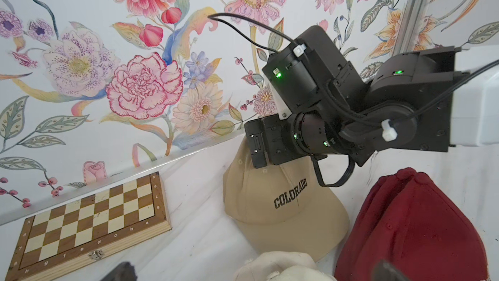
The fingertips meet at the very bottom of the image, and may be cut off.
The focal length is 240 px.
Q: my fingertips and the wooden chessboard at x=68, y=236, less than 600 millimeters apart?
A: yes
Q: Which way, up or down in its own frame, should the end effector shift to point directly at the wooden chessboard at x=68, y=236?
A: down
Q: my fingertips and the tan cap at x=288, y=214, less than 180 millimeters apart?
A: no
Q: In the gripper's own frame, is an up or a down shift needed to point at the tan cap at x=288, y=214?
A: down
